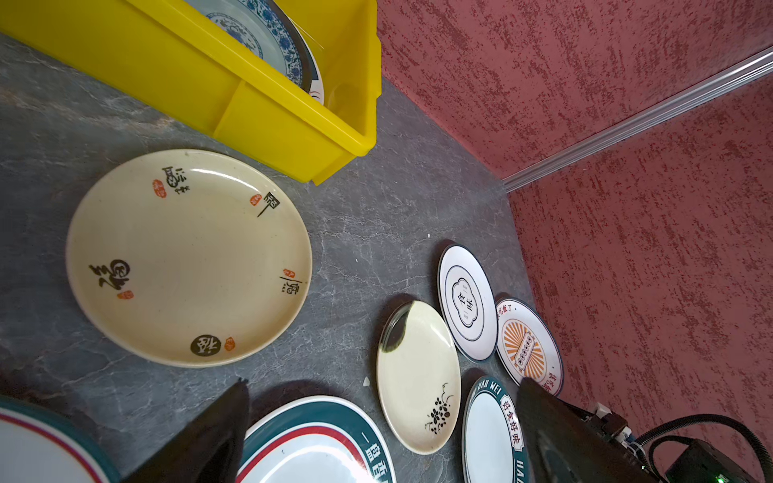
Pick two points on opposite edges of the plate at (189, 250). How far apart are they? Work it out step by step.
Physical size ~ 14.5 cm
Opposite edges: (174, 365), (203, 151)
Apparent size = sqrt((203 - 174)**2 + (365 - 151)**2) = 216 px
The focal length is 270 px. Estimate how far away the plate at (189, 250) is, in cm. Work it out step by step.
Distance from the camera = focal length * physical size / apparent size = 270 * 14.5 / 216 = 18.1 cm
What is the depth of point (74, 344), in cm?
15.1
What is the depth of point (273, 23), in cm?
30.4
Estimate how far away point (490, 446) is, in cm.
39.2
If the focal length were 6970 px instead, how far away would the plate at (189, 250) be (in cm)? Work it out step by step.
Distance from the camera = focal length * physical size / apparent size = 6970 * 14.5 / 216 = 467.9 cm
